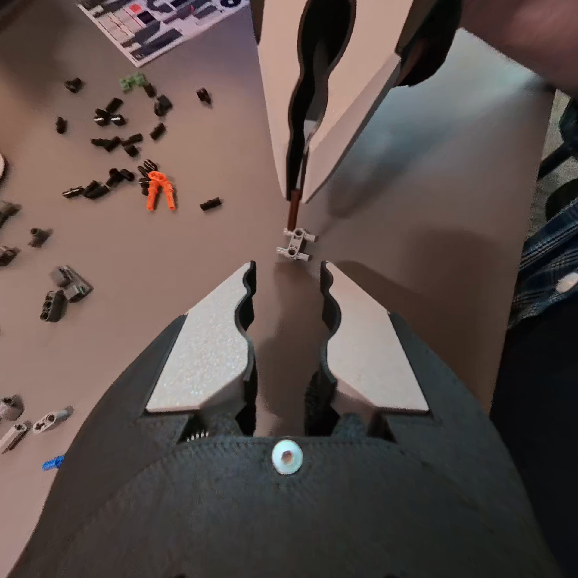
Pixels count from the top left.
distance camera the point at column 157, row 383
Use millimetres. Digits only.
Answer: 68
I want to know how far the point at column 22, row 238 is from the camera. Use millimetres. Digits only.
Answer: 200
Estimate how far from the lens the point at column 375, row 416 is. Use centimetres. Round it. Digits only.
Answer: 6
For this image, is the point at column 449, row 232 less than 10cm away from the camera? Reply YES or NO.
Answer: NO
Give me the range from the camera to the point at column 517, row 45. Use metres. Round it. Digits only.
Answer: 0.17
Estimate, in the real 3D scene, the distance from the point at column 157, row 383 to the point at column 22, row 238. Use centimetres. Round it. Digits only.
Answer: 24
